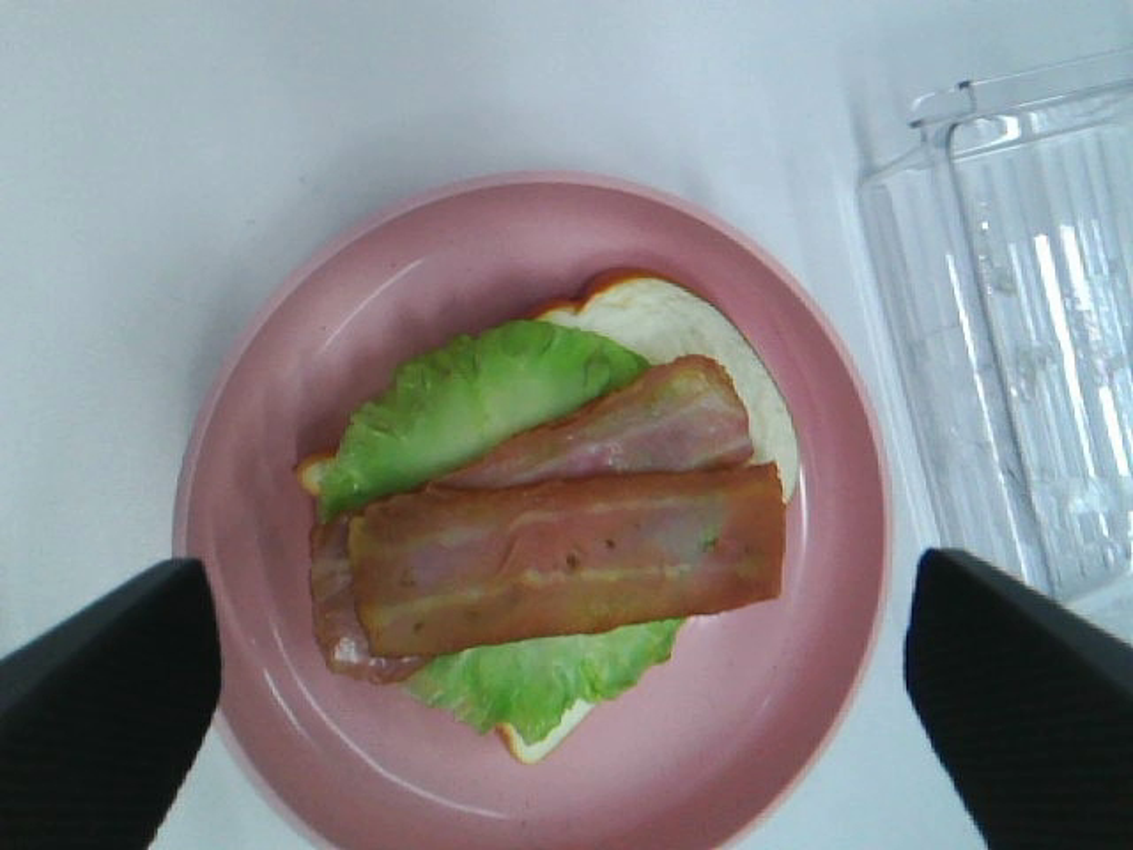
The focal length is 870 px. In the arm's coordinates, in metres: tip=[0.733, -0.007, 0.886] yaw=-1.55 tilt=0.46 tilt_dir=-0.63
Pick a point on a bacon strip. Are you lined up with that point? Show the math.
Bacon strip: pixel (457, 567)
Spot straight below the gripper: (427, 500)
Offset right in the image ≈ 0.009 m
Offset up in the image ≈ -0.019 m
Image right, in the arm's axes = (cos(yaw), sin(yaw)) = (cos(-1.55), sin(-1.55)) = (0.021, -1.000)
Image up, in the arm's axes = (-sin(yaw), cos(yaw)) = (1.000, 0.021)
Move = offset right * image right + offset up * image up = 0.009 * (0.021, -1.000) + (-0.019) * (1.000, 0.021) = (-0.019, -0.009) m
New position = tip + move = (0.733, -0.007) + (-0.019, -0.009) = (0.714, -0.016) m
Length of the move = sqrt((-0.019)^2 + (-0.009)^2) = 0.021 m
Lined up (within 0.02 m)? 0.021 >= 0.02, so no
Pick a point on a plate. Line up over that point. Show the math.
Plate: pixel (675, 765)
Spot straight below the gripper: (427, 500)
Offset right in the image ≈ 0.082 m
Offset up in the image ≈ -0.089 m
Image right, in the arm's axes = (cos(yaw), sin(yaw)) = (cos(-1.55), sin(-1.55)) = (0.021, -1.000)
Image up, in the arm's axes = (-sin(yaw), cos(yaw)) = (1.000, 0.021)
Move = offset right * image right + offset up * image up = 0.082 * (0.021, -1.000) + (-0.089) * (1.000, 0.021) = (-0.087, -0.084) m
New position = tip + move = (0.733, -0.007) + (-0.087, -0.084) = (0.646, -0.091) m
Length of the move = sqrt((-0.087)^2 + (-0.084)^2) = 0.121 m
Already lined up (within 0.02 m)? 0.121 >= 0.02, so no
